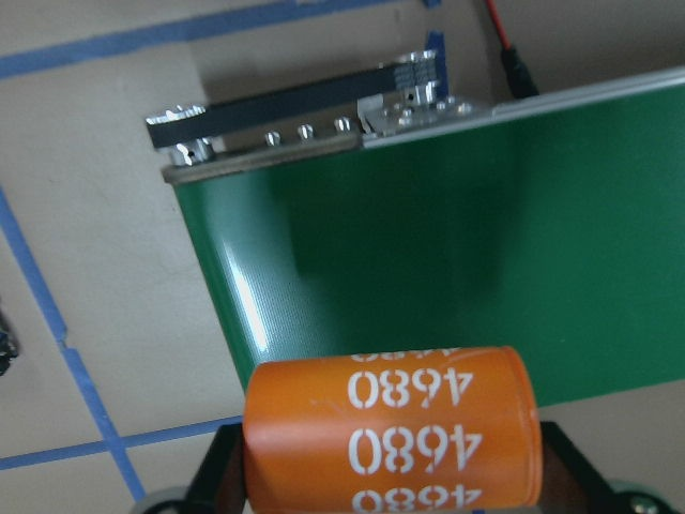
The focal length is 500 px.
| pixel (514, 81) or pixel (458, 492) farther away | pixel (514, 81) |
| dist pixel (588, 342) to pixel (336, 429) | 15.4 cm |
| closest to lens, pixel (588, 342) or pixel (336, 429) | pixel (336, 429) |
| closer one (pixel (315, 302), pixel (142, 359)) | pixel (315, 302) |
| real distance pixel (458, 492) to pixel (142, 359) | 23.6 cm |
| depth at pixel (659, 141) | 19.8 cm |
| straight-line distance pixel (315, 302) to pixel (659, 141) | 15.5 cm |
